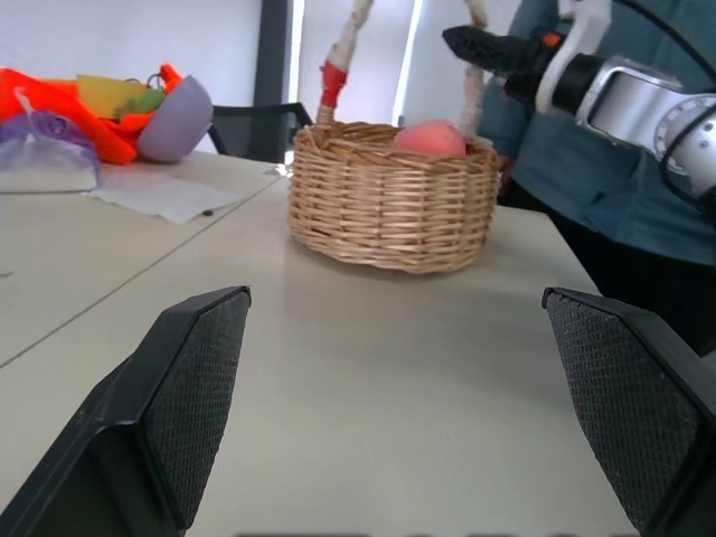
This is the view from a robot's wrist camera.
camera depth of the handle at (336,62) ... 376 mm
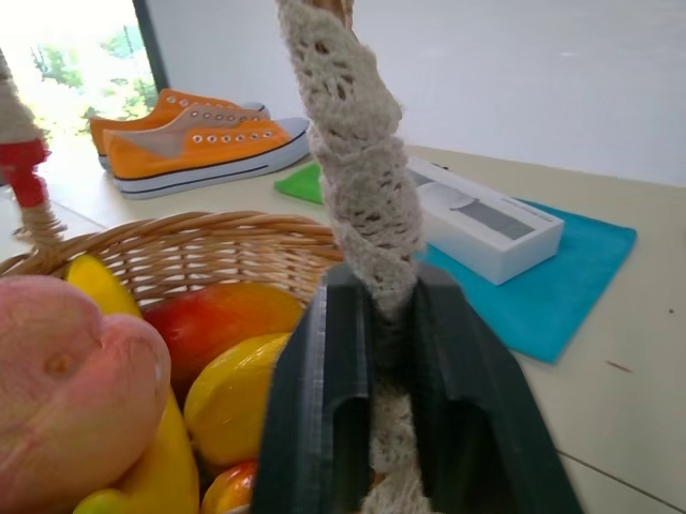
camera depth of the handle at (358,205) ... 71 mm
